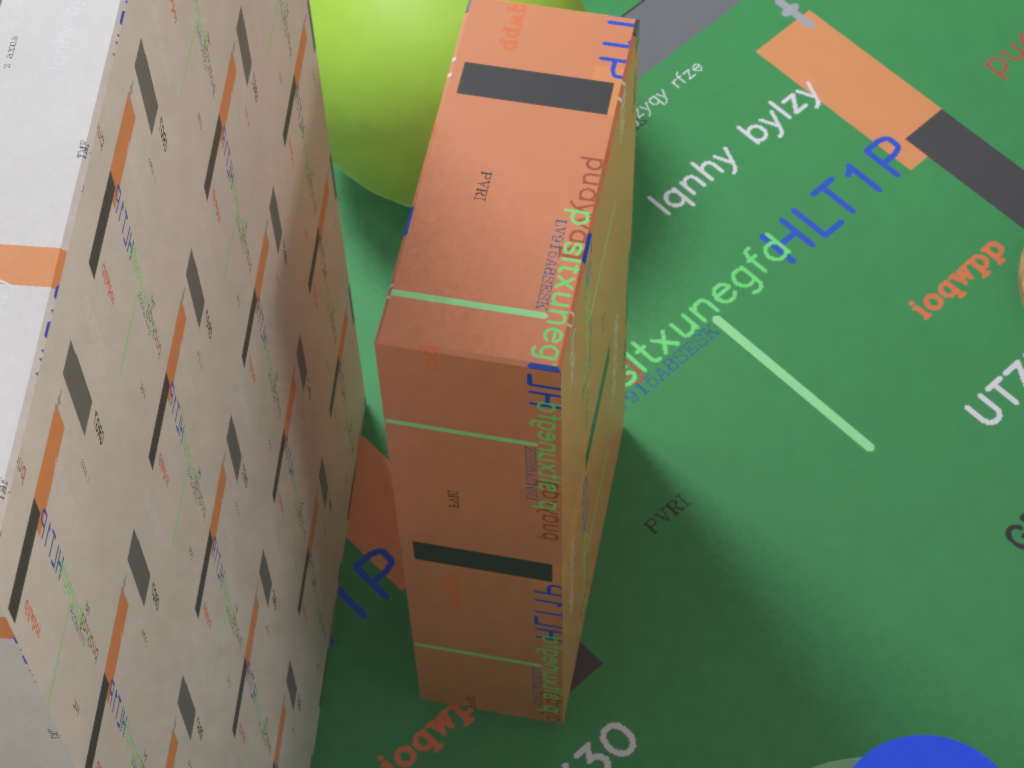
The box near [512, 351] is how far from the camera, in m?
It's roughly 0.436 m from the lens.
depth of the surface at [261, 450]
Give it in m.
Depth: 0.467 m.
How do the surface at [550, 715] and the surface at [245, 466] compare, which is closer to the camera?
The surface at [245, 466] is nearer the lens.
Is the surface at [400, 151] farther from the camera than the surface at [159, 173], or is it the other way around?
The more distant is the surface at [400, 151].
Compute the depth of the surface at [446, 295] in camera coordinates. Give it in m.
Depth: 0.443 m.
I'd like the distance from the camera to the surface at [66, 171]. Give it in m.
Maybe 0.314 m.
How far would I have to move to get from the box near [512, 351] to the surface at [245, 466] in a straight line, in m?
They're about 0.058 m apart.
